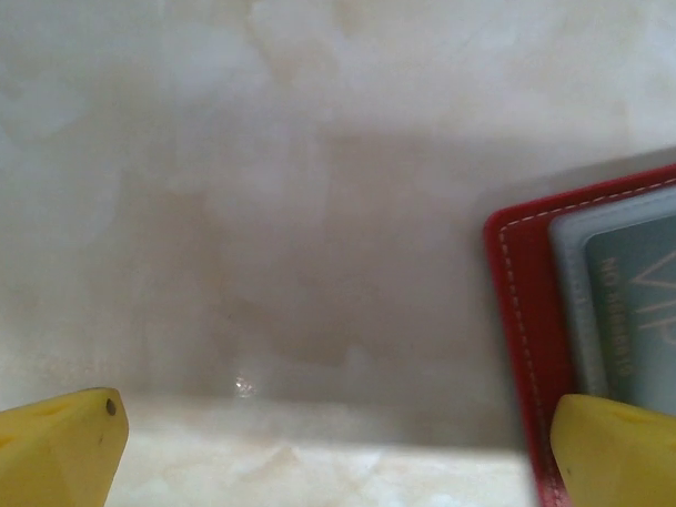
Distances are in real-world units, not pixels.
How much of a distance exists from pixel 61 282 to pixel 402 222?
0.267 feet

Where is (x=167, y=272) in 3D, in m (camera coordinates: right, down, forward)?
(-0.040, 0.004, 0.101)

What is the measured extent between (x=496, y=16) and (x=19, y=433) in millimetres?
116

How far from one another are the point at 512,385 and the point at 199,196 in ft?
0.277

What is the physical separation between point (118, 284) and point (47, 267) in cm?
1.8

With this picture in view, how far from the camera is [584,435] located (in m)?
0.083

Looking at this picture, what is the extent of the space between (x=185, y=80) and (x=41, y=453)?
0.075 meters

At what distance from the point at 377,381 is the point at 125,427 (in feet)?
0.188

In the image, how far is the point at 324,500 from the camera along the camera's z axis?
110 millimetres

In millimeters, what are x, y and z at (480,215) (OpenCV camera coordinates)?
(31, -8, 96)

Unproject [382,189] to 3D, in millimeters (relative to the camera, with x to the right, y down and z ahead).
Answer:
(10, -14, 96)

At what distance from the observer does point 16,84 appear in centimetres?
9.5

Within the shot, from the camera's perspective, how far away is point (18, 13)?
92 millimetres

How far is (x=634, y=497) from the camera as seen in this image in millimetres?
70

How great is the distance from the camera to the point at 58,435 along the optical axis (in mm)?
73

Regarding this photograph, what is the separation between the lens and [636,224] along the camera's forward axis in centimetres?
8.7

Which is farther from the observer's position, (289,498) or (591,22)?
(289,498)

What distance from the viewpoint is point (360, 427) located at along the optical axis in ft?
0.347

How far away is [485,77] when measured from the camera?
9.1 centimetres
